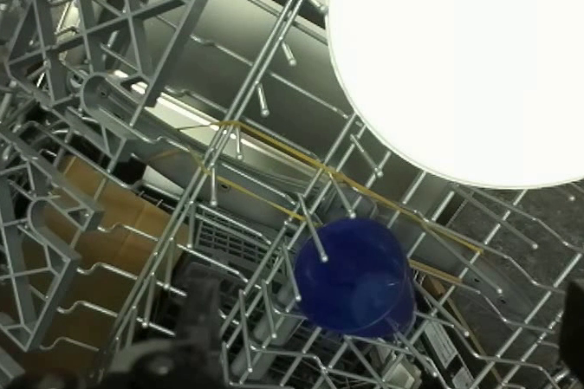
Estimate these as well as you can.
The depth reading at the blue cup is 41 cm.
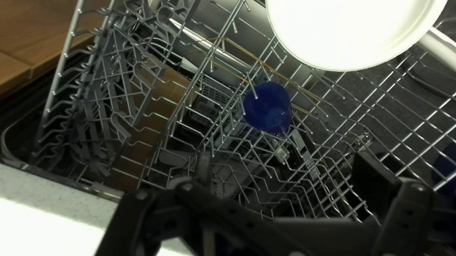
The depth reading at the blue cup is 41 cm.
